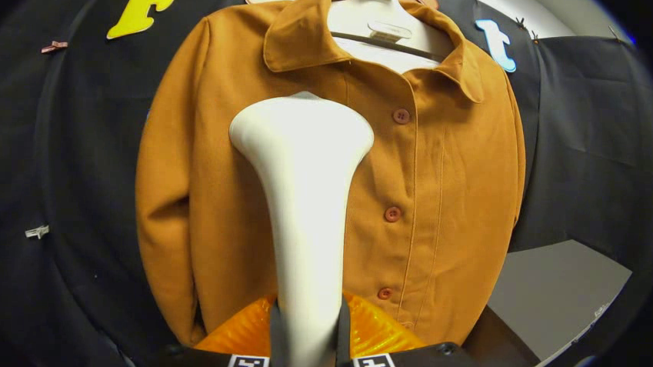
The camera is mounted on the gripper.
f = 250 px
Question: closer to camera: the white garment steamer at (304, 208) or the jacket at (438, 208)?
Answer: the white garment steamer

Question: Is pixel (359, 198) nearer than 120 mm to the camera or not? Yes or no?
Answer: no

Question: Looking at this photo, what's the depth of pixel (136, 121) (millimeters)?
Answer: 472 mm

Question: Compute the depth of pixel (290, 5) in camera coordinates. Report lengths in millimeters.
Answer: 185 mm

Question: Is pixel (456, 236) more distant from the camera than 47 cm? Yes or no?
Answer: no

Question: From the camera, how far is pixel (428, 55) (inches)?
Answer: 8.4 in

